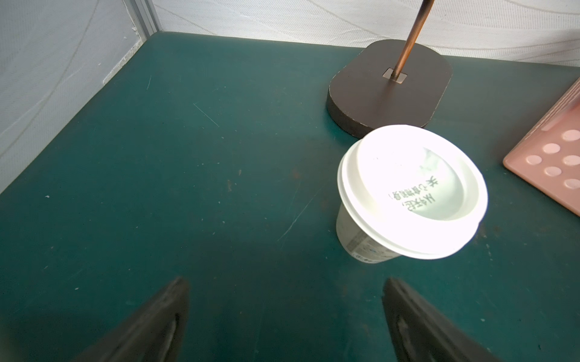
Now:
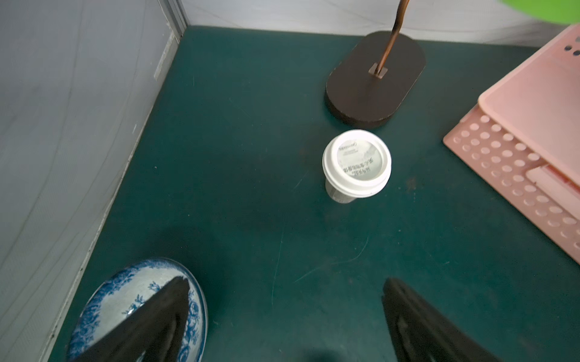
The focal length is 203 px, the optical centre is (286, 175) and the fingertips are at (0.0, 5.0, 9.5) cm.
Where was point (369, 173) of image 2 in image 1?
[435, 205]
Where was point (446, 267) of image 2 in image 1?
out of view
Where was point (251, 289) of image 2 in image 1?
out of view
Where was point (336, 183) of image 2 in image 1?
[371, 224]
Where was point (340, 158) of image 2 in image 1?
[374, 173]
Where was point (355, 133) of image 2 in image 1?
[396, 128]
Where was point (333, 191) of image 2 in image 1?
[357, 240]
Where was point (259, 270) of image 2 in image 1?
out of view
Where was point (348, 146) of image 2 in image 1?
[387, 149]
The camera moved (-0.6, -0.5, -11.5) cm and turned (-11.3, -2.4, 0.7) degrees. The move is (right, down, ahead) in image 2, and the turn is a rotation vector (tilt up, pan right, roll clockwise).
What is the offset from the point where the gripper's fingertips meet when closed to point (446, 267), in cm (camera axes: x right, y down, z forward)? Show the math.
Same point in image 1: out of view, so can't triangulate
Depth ≈ 24.0 cm
Right of the camera ≈ 18.9 cm
Down from the camera ≈ 10.3 cm
From the fingertips = (right, down, depth) - fingertips = (18.9, 10.3, 24.0) - (0.0, 5.0, 9.5) = (18.9, 5.3, 14.5) cm
Between the fingers? no
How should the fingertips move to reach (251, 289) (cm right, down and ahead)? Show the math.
Same point in image 1: out of view, so can't triangulate
Depth ≈ 23.5 cm
Right of the camera ≈ -4.1 cm
Down from the camera ≈ 12.4 cm
From the fingertips = (right, down, depth) - fingertips = (-4.1, 12.4, 23.5) - (0.0, 5.0, 9.5) = (-4.1, 7.4, 14.0) cm
Between the fingers? no
